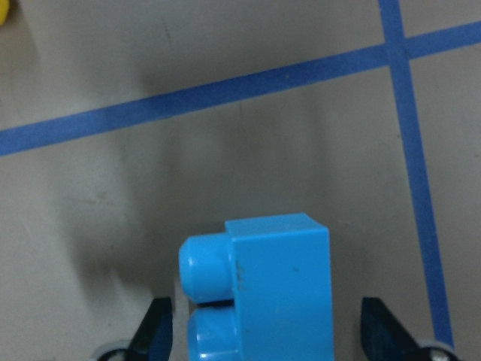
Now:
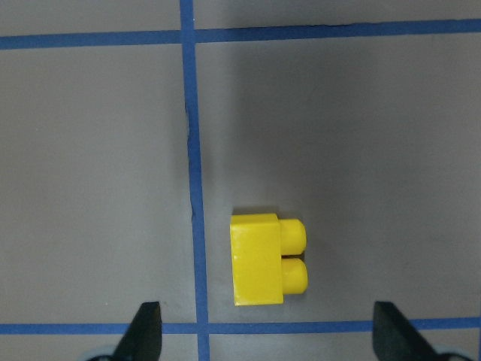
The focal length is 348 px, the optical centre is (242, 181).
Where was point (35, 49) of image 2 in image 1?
out of view
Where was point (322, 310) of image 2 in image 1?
[84, 88]
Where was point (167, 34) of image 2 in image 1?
out of view
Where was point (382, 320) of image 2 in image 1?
on the gripper
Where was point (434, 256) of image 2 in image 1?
out of view
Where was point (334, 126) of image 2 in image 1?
out of view
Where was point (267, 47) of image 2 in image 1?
out of view
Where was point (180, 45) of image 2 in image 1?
out of view
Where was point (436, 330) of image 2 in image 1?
[314, 84]
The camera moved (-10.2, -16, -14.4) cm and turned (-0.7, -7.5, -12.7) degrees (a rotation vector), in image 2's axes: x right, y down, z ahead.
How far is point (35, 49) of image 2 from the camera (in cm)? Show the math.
In image 1: out of view, so can't triangulate
Depth ≈ 26.8 cm
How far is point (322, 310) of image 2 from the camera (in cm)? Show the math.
In image 1: (84, 88)
Lens distortion: small
Corrected for the turn = (84, 88) rotated by (0.7, 7.5, 12.7) degrees = (159, 61)
Disparity in y = 61 - 310 = -249 px
Pixels from centre = 61 - 181 = -120 px
Depth = (focal length · move down - pixels from centre · move ahead) / disparity = (348 · (-16) - (-120) · (-14.4)) / (-249) = (-5568 - 1728) / (-249) = -7296 / (-249) = 29.3 cm
